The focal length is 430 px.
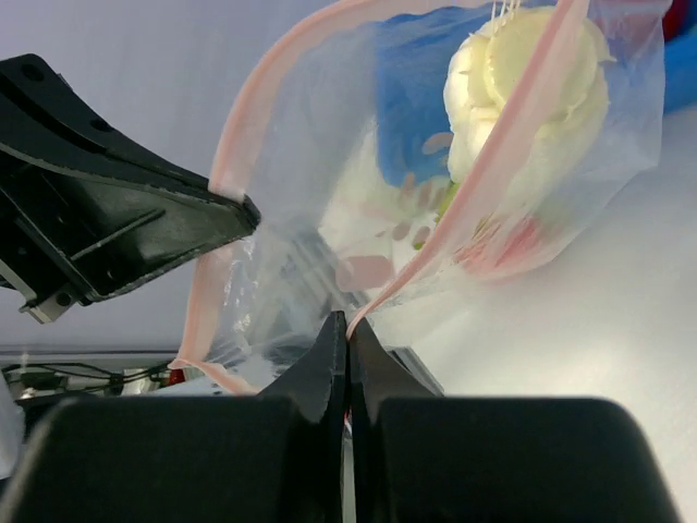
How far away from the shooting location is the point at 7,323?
635mm

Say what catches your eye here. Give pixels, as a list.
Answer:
- zipper [478,173]

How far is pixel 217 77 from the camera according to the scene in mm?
571

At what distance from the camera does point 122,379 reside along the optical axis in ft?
2.396

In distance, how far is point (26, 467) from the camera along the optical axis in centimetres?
3.1

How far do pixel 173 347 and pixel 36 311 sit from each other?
667mm

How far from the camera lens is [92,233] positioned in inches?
7.39

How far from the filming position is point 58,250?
0.590 feet

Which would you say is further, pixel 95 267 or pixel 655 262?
pixel 655 262

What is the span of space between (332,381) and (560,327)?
0.372 metres

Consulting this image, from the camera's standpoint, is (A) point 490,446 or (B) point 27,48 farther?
(B) point 27,48

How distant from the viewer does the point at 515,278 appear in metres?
0.439

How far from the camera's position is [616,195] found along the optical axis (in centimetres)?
37.3

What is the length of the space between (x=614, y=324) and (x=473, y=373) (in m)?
0.154

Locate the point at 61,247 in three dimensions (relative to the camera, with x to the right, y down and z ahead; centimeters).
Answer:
(-12.4, -0.8, 18.0)

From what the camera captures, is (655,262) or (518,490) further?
(655,262)

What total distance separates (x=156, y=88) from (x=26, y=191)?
43.9 cm

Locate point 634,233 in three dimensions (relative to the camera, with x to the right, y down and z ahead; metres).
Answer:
(0.239, -0.028, 0.359)
